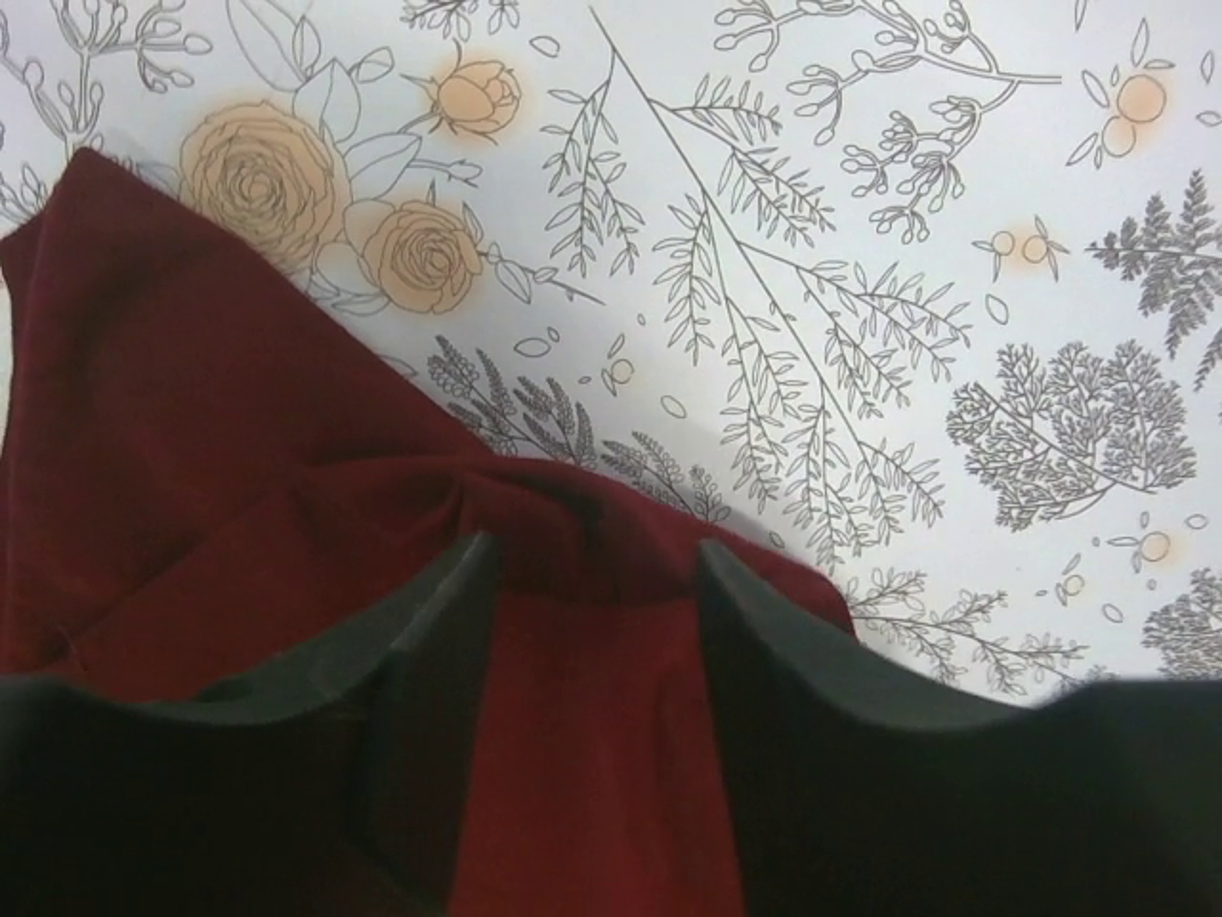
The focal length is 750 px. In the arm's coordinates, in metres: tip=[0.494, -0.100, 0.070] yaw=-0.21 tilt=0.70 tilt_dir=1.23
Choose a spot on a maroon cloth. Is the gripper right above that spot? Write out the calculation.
Maroon cloth: at (226, 478)
Going straight down, the gripper lands at: (575, 511)
Offset right in the image ≈ -0.084 m
Offset up in the image ≈ 0.009 m
Image right, in the arm's axes = (cos(yaw), sin(yaw)) = (cos(-0.21), sin(-0.21)) = (0.978, -0.208)
Image up, in the arm's axes = (-sin(yaw), cos(yaw)) = (0.208, 0.978)
Move = offset right · image right + offset up · image up = -0.084 · (0.978, -0.208) + 0.009 · (0.208, 0.978) = (-0.080, 0.026) m
New position = tip + move = (0.494, -0.100) + (-0.080, 0.026) = (0.414, -0.074) m
Distance to move = √((-0.080)² + 0.026²) = 0.084 m
Lined up (within 0.02 m)? 0.084 ≥ 0.02, so no
